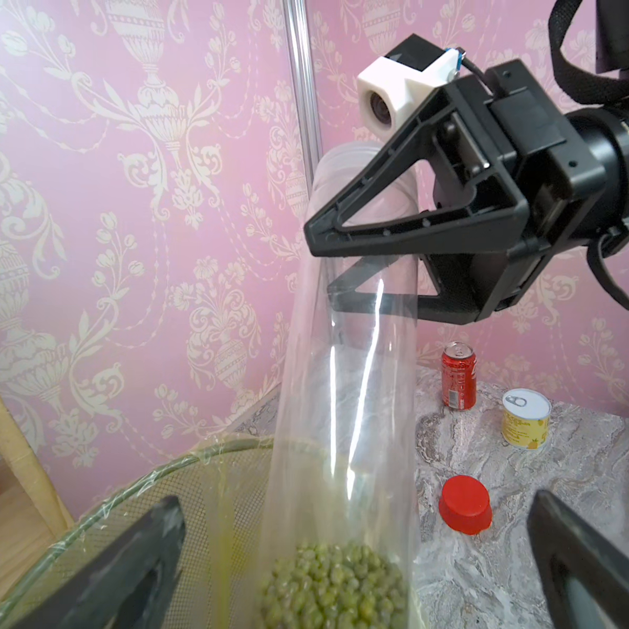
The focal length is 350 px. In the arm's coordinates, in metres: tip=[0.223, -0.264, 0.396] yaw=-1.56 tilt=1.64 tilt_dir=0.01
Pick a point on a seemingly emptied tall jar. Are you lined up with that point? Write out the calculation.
Seemingly emptied tall jar: pixel (366, 505)
Spot straight below the gripper: below the image
Gap right in the image ≈ 0.001 m
Gap up in the image ≈ 0.016 m
Image right, in the arm's axes = (cos(yaw), sin(yaw)) = (cos(-1.56), sin(-1.56)) = (0.011, -1.000)
Image up, in the arm's axes = (-sin(yaw), cos(yaw)) = (1.000, 0.011)
Move = gap right * image right + gap up * image up = 0.001 * (0.011, -1.000) + 0.016 * (1.000, 0.011) = (0.016, -0.001) m
New position = tip + move = (0.223, -0.264) + (0.016, -0.001) = (0.239, -0.265) m
Distance to move = sqrt(0.016^2 + (-0.001)^2) = 0.016 m
Lined up (within 0.02 m)? 0.016 < 0.02, so yes
